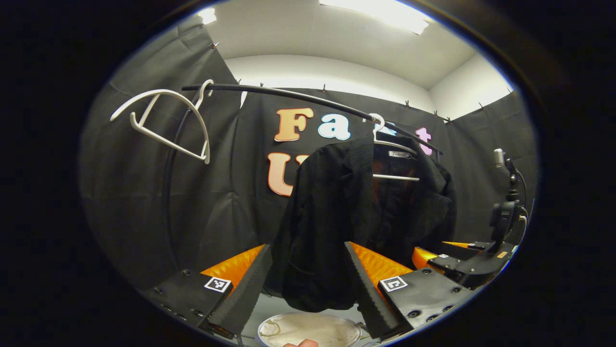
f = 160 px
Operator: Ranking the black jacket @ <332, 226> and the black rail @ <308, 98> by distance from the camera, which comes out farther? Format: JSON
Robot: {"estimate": "black jacket"}
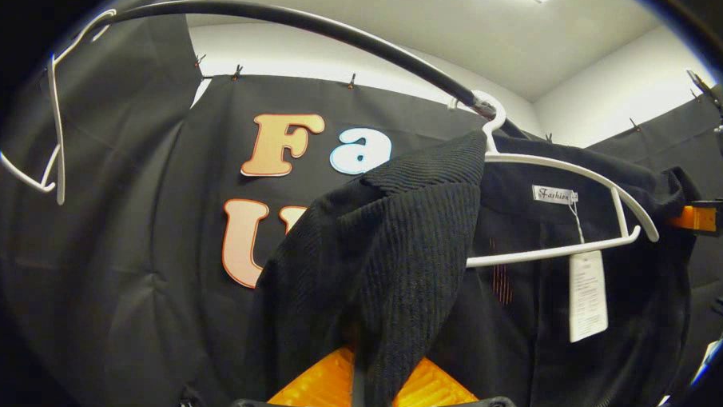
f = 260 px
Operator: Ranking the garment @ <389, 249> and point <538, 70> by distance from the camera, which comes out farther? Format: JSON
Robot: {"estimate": "point <538, 70>"}
